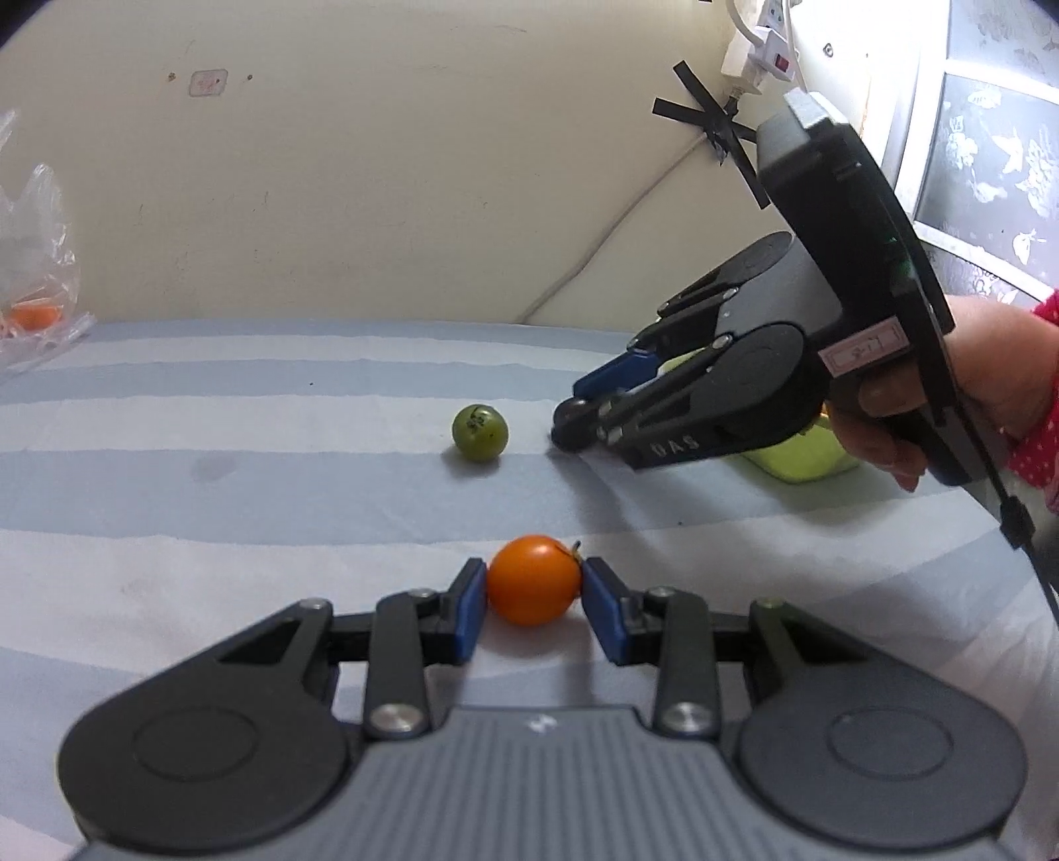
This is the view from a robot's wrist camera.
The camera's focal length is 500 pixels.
Taking image rows numbered from the bottom, is the row of the orange tomato located at (533,580) minus the row of the green tomato located at (479,431) negative or positive? -> Negative.
In a re-render with exponential distance fog, which would show stronger contrast, the orange tomato located at (533,580) or the green tomato located at (479,431)? -> The orange tomato.
